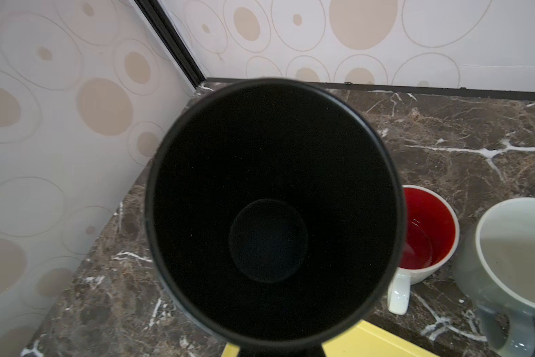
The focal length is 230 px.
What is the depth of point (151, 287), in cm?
37.8
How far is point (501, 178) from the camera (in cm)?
29.1
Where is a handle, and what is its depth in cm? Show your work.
Pixel: (399, 286)
Edge pixels: (396, 313), (401, 269)
Size in the image = sqrt((401 - 396)^2 + (313 - 269)^2) = 44 px
Real size: about 4.3 cm
Distance = focal length * real size / size in the image = 230 * 4.3 / 44 = 22.5 cm
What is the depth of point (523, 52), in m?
0.320
